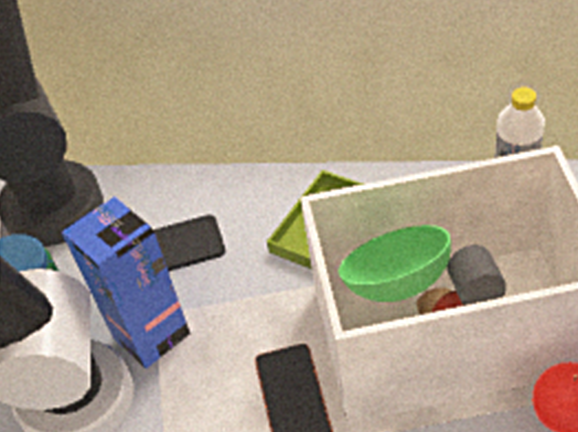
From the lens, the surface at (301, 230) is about 120.2 cm away.
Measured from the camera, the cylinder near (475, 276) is 91.8 cm away.
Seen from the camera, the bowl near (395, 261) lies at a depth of 104.2 cm.
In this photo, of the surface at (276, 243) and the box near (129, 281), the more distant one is the surface at (276, 243).
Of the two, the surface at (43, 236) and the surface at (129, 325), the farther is the surface at (43, 236).
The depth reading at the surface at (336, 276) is 110.9 cm.
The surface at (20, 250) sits 104.8 cm from the camera.
